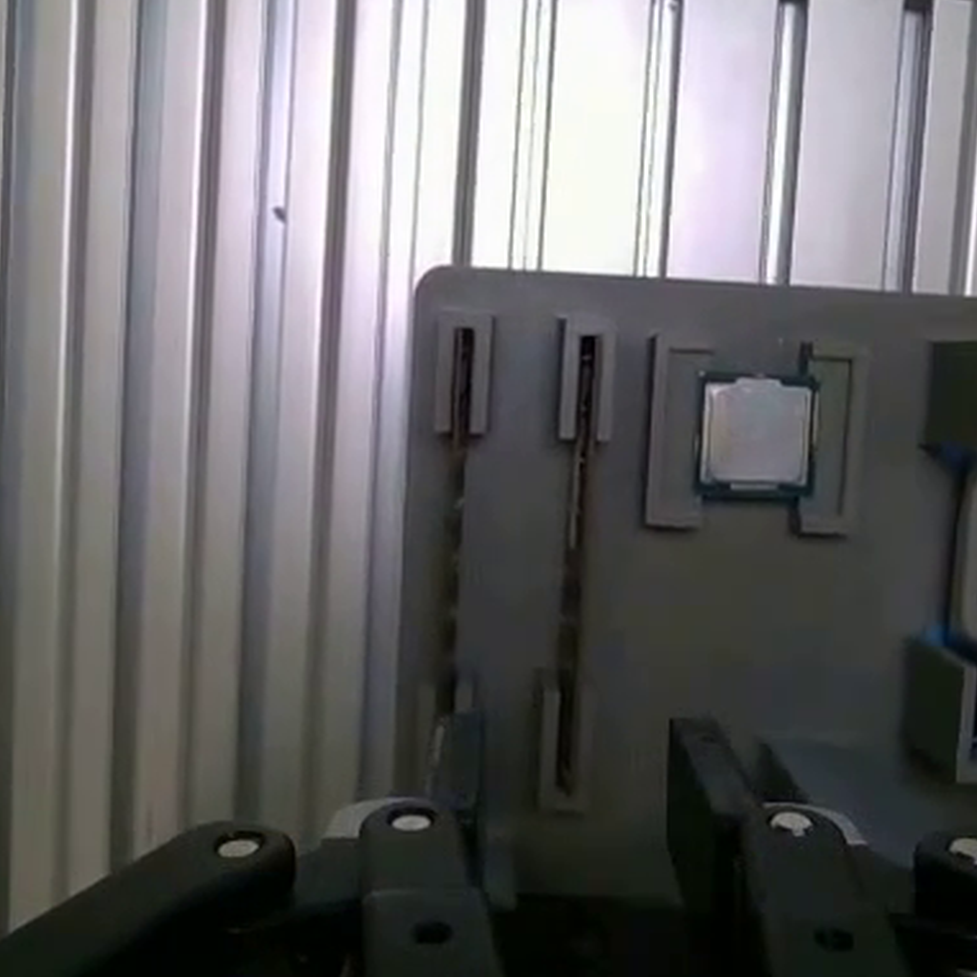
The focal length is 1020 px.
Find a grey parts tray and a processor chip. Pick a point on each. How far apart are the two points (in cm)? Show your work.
Grey parts tray: pixel (765, 614), depth ≈ 31.4 cm
Processor chip: pixel (752, 419), depth ≈ 30.0 cm
Offset across the image ≈ 6.1 cm
Depth offset = 31.4 − 30.0 = 1.4 cm
Straight-line distance = √(offset across the image² + depth offset²) = √(6.1² + 1.4²) = 6.3 cm
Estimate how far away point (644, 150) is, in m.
0.31
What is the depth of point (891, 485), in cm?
31.2
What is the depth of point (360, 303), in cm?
31.6
